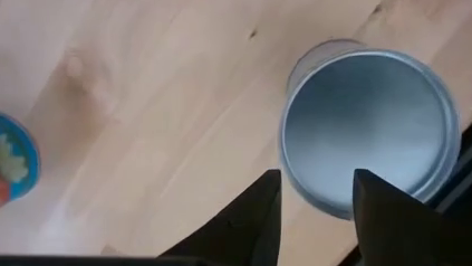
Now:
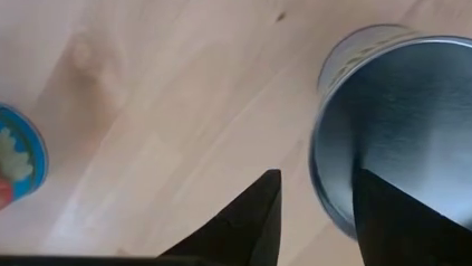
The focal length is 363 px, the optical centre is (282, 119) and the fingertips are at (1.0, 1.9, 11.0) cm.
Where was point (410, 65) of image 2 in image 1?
[353, 73]
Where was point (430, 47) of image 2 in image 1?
[367, 58]
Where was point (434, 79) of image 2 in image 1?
[371, 85]
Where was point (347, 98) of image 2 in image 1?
[307, 100]
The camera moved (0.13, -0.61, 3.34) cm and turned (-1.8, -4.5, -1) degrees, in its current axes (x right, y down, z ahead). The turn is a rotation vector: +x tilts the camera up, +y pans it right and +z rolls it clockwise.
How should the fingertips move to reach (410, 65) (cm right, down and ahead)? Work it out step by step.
In image 1: (353, 73)
Lens distortion: small
Without the rotation = (353, 73) rotated by (1.8, 4.5, 1) degrees = (384, 62)
Shift in x = 384 - 410 = -26 px
Pixels from centre = 384 - 282 = 102 px
Depth = (focal length × move right - pixels from centre × move ahead) / shift = (363 × 0.13 - 102 × 3.34) / (-26) = (47.19 - 340.68) / (-26) = -293.49 / (-26) = 11.3 cm
Right of the camera = (x - centre x) × depth / focal length = (410 - 282) × 11.3 / 363 = 4.0 cm
Down from the camera = (y - centre y) × depth / focal length = (65 - 119) × 11.3 / 363 = -1.7 cm
Offset = (right, down, depth) - fingertips = (4.0, -1.7, 11.3) - (1.0, 1.9, 11.0) = (3.0, -3.6, 0.3) cm
Between the fingers? no
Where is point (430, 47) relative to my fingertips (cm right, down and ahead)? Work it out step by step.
In image 1: (367, 58)
Lens distortion: small
Without the rotation = (367, 58) rotated by (1.8, 4.5, 1) degrees = (399, 47)
Shift in x = 399 - 430 = -31 px
Pixels from centre = 399 - 282 = 117 px
Depth = (focal length × move right - pixels from centre × move ahead) / shift = (363 × 0.13 - 117 × 3.34) / (-31) = (47.19 - 390.78) / (-31) = -343.59 / (-31) = 11.1 cm
Right of the camera = (x - centre x) × depth / focal length = (430 - 282) × 11.1 / 363 = 4.5 cm
Down from the camera = (y - centre y) × depth / focal length = (47 - 119) × 11.1 / 363 = -2.2 cm
Offset = (right, down, depth) - fingertips = (4.5, -2.2, 11.1) - (1.0, 1.9, 11.0) = (3.5, -4.1, 0.1) cm
Between the fingers? no
